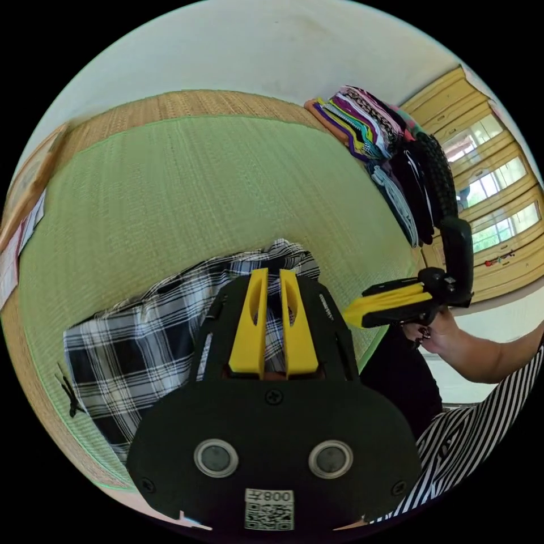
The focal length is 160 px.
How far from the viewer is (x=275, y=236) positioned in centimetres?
30.8

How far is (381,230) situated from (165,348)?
2.342ft

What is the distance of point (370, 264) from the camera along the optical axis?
423 millimetres

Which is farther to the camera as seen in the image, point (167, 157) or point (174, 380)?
point (167, 157)

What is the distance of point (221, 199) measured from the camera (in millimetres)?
274

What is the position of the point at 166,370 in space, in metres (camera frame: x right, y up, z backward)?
(-0.141, -0.121, -0.160)

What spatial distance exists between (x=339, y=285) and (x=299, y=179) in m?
0.297

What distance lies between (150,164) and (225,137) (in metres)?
0.209

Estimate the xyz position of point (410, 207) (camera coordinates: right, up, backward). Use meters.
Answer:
(0.688, 0.354, -0.584)

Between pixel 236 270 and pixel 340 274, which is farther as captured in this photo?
pixel 340 274

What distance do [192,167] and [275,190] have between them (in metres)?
0.191

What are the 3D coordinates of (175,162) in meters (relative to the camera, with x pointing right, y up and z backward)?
(-0.210, 0.246, -0.249)

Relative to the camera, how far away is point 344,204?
45.5 centimetres

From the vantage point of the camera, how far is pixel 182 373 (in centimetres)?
16.6

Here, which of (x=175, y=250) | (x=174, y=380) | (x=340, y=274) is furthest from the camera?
(x=340, y=274)

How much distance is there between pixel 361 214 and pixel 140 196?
62.6 centimetres

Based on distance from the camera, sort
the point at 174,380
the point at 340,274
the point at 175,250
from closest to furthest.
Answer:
the point at 174,380 → the point at 175,250 → the point at 340,274

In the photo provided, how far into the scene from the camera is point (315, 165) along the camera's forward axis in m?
0.444

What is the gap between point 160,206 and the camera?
22.2 cm

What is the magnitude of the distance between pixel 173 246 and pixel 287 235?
0.702 feet

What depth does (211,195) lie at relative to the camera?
26.8 cm

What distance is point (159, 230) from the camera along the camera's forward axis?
0.709 ft

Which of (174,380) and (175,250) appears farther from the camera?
(175,250)
